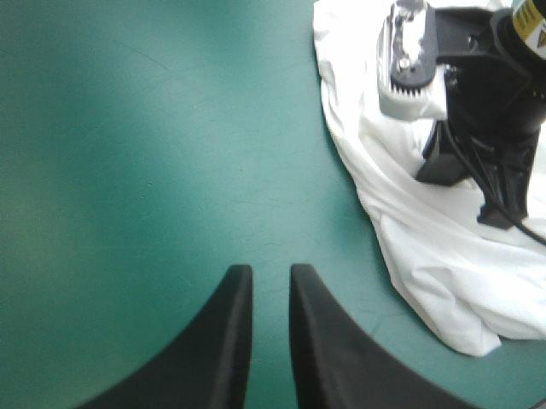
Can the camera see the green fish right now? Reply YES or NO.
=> NO
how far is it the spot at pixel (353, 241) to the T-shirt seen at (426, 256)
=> ~61 mm
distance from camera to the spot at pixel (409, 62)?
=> ~238 mm
